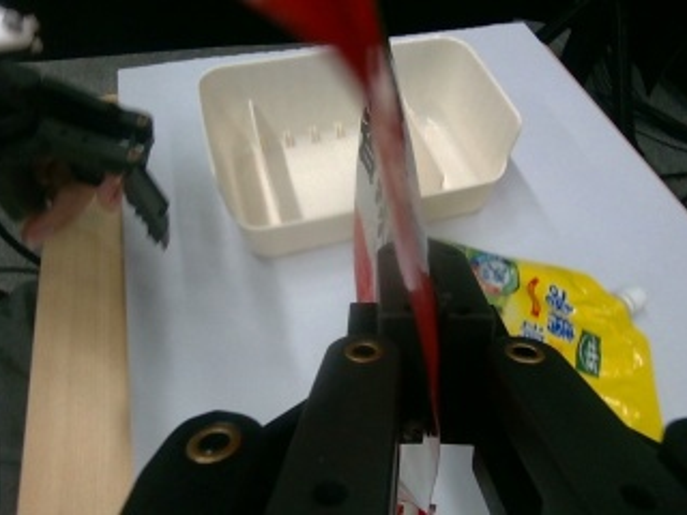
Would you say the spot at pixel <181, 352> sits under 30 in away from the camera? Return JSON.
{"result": true}

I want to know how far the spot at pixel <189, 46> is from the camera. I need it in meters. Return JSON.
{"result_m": 1.340}

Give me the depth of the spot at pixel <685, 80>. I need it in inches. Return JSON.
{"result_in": 50.5}

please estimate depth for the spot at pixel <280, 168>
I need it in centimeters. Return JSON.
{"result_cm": 43.7}

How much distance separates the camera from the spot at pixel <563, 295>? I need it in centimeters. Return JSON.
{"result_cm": 35.3}

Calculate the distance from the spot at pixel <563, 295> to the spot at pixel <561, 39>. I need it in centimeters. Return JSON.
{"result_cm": 151.9}

